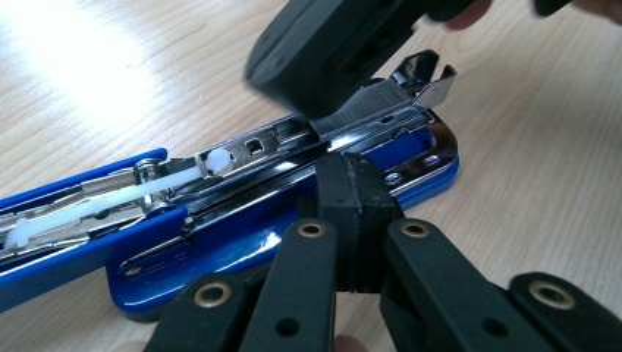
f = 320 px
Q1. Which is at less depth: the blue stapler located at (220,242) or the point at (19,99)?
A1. blue stapler located at (220,242)

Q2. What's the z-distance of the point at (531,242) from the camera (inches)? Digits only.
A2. 4.6

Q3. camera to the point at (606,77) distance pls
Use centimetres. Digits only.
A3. 17.1

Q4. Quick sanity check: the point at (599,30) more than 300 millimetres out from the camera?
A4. no

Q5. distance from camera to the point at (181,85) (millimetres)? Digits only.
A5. 161

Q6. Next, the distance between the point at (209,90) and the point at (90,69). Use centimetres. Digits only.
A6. 6.7

